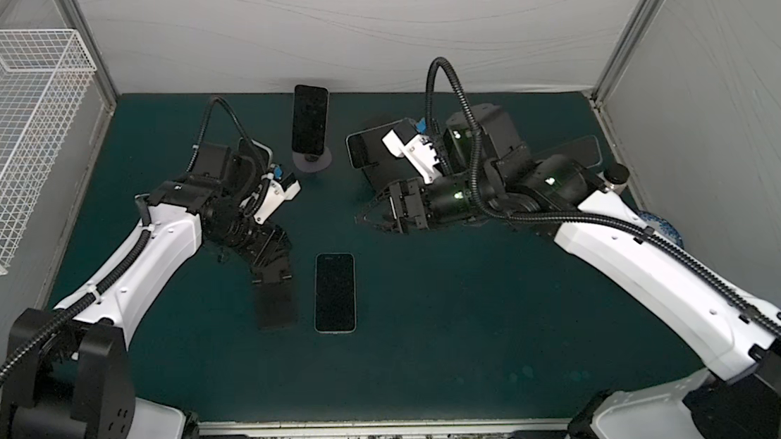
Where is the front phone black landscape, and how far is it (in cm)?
(338, 299), 90.0 cm
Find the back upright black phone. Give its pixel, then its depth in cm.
(309, 115), 105.5 cm
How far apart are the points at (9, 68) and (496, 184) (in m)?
0.764
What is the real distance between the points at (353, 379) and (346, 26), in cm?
70.7
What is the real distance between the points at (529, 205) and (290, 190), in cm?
38.1
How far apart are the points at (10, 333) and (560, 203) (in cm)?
50.9
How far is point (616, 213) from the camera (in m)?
0.498
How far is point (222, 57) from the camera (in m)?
1.170
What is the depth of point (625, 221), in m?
0.484
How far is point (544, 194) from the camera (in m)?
0.517
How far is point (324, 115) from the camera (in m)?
1.033
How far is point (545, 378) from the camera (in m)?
0.835
